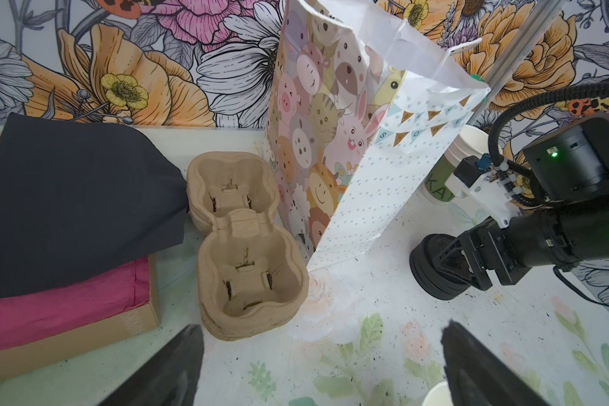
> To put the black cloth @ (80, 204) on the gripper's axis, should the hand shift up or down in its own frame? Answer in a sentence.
Move down.
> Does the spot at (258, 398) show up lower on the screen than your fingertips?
Yes.
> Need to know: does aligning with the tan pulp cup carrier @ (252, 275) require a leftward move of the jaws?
yes
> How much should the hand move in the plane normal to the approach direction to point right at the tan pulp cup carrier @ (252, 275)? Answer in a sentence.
Go 8.1 cm left and 12.9 cm down.
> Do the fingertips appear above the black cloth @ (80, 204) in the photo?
No.
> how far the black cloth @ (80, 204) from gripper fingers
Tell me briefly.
31.8 cm, roughly.
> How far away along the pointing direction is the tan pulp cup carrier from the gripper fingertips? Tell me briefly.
Around 17.0 cm to go.
